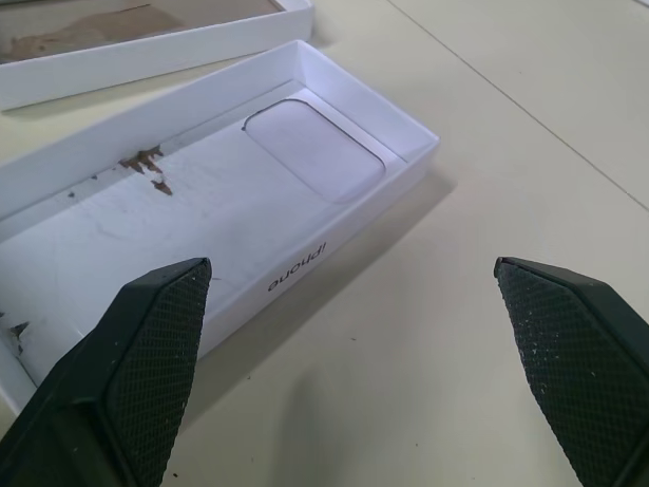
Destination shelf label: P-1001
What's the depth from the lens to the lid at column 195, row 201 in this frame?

about 188 millimetres

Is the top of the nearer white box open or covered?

Open

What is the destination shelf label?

The destination shelf label is P-1001.

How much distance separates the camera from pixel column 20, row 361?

about 136 millimetres

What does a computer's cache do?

A cache keeps frequently used data close at hand so the computer can get to it faster.

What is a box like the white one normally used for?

Packaging a product

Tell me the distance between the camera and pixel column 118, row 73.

about 215 millimetres

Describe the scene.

A shallow white box with an open top lies on a pale, cream-coloured surface, with torn brown patches on its inside. Part of another white box or lid is behind it at the upper left. Two dark, textured gripper fingers reach in from the lower corners.

